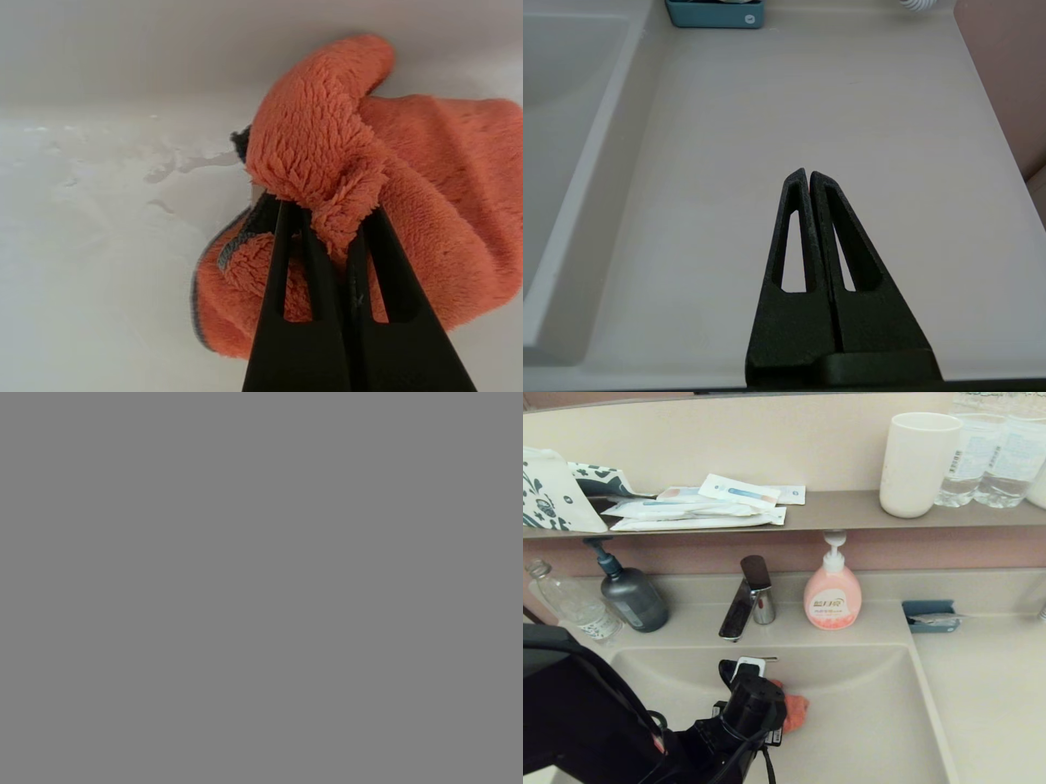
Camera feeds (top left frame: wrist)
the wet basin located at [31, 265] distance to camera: 0.230 m
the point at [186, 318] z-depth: 0.212 m
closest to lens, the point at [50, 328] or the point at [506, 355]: the point at [506, 355]
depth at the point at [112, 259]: 0.225 m
